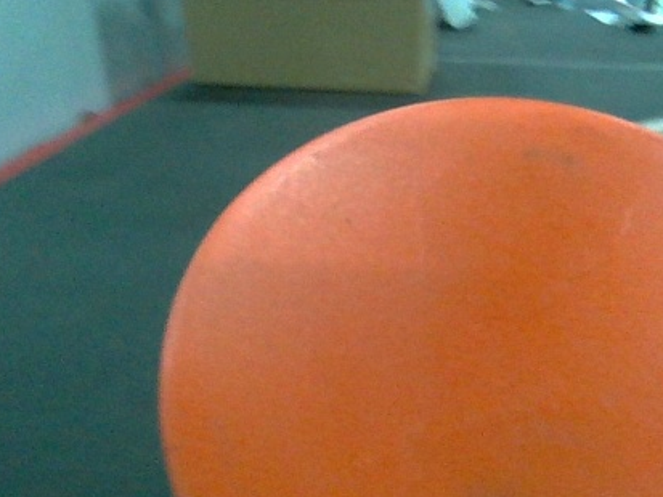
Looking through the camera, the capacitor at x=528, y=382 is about 6 cm away.
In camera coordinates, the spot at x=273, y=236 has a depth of 7 cm.
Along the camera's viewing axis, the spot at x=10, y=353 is 52 cm out.
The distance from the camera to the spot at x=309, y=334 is 7 cm.
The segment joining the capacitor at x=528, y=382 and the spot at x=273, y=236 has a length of 3 cm.
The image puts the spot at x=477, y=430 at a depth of 6 cm.
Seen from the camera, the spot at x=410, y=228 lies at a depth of 7 cm.
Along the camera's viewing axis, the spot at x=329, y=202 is 7 cm out.
